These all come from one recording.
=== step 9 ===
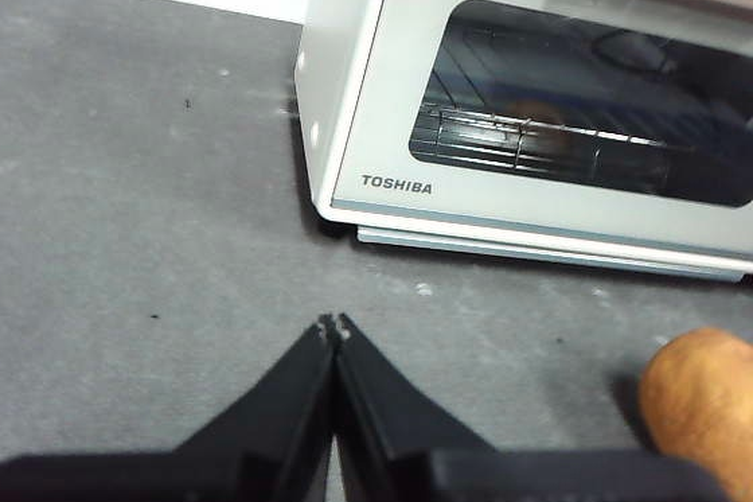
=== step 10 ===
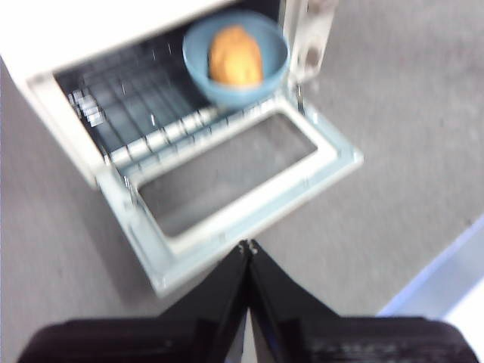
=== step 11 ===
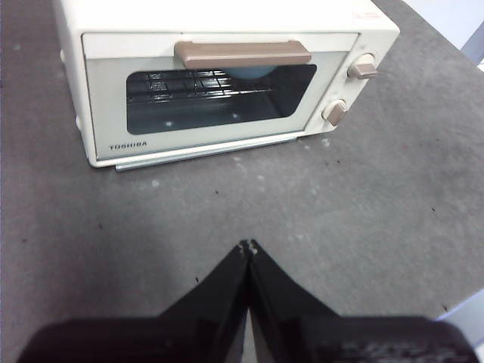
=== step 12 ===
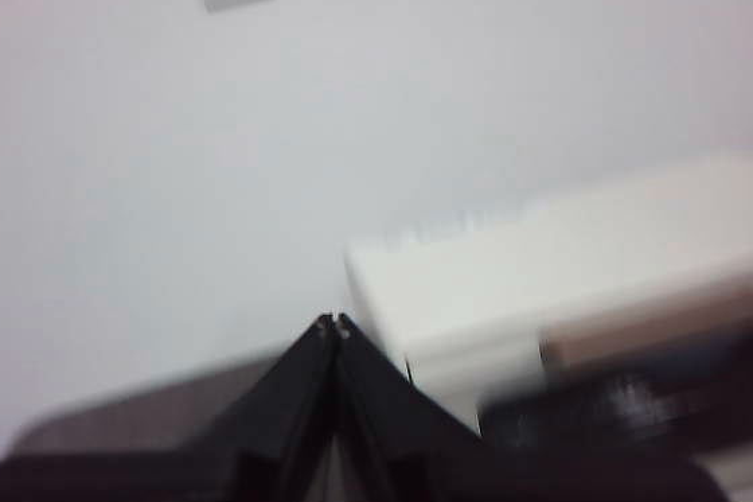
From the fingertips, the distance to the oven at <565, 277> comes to 29 centimeters.
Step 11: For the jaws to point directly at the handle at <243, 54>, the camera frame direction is up.
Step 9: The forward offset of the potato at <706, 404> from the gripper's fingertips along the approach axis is 11 centimeters.
